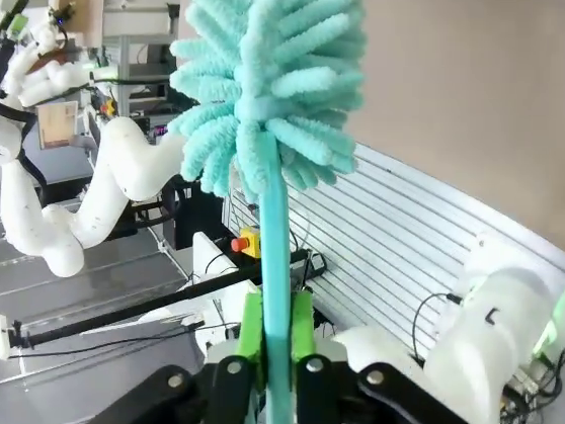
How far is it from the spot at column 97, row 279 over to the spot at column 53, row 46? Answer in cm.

The distance is about 302.5 cm.

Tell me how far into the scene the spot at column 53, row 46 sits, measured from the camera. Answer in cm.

Roughly 177.2 cm from the viewpoint.

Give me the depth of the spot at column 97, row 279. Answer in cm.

The camera is 400.9 cm from the spot at column 97, row 279.

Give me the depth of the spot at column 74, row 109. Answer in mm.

Maybe 2648 mm.

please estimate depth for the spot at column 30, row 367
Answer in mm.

Roughly 2822 mm.

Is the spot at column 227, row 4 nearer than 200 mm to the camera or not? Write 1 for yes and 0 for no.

1

